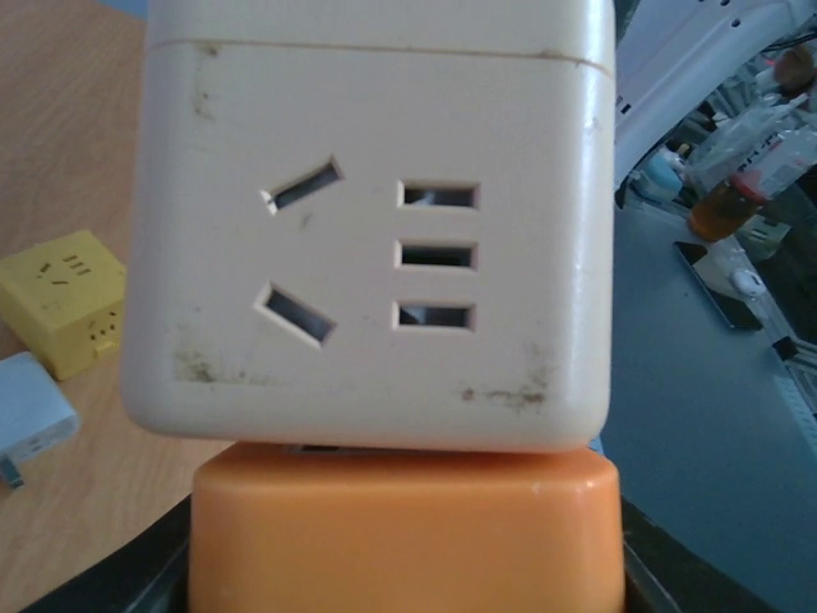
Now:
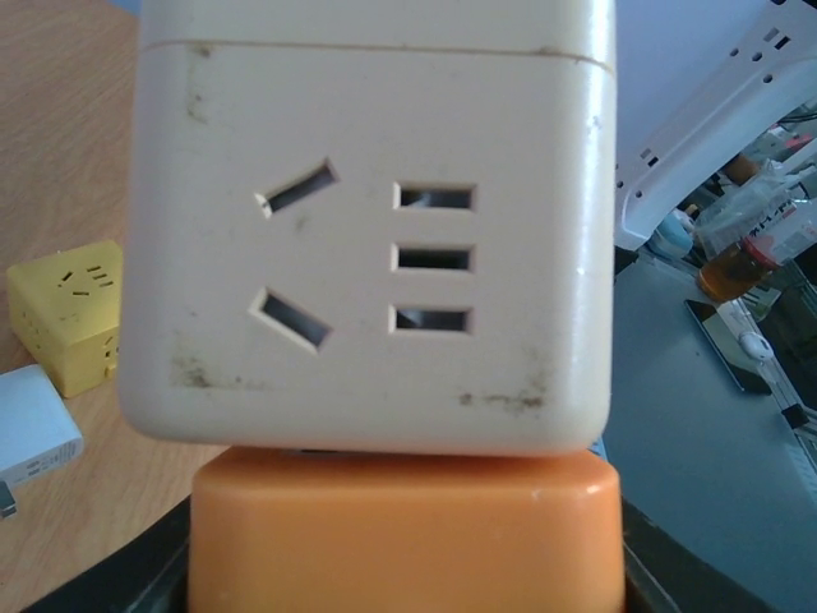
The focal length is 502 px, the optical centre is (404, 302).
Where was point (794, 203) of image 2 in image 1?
[781, 135]
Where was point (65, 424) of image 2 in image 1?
[60, 404]
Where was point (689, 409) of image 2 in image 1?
[677, 349]
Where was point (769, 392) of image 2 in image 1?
[759, 327]
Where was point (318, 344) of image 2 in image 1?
moved
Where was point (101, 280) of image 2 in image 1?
[78, 268]
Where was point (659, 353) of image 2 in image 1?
[646, 296]
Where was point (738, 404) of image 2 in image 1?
[727, 340]
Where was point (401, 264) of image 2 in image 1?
moved
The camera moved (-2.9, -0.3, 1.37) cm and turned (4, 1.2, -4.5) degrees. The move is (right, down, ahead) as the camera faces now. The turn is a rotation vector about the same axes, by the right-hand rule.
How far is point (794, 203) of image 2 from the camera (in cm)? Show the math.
Match in image 1: (781, 135)
Lens distortion: small
With the camera's turn undone = (781, 135) rotated by (-4, -1.2, 4.5) degrees = (768, 204)
Parallax in x = 768 - 794 = -26 px
Pixels from centre = 768 - 404 = 364 px
Depth = (focal length * move right - pixels from centre * move ahead) / parallax = (502 * (-2.9) - 364 * 1.37) / (-26) = (-1455.8 - 498.68) / (-26) = -1954.48 / (-26) = 75.2 cm
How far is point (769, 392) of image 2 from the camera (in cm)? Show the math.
Match in image 1: (759, 327)
Lens distortion: small
With the camera's turn undone = (759, 327) rotated by (-4, -1.2, 4.5) degrees = (742, 389)
Parallax in x = 742 - 769 = -27 px
Pixels from centre = 742 - 404 = 338 px
Depth = (focal length * move right - pixels from centre * move ahead) / parallax = (502 * (-2.9) - 338 * 1.37) / (-27) = (-1455.8 - 463.06) / (-27) = -1918.86 / (-27) = 71.1 cm
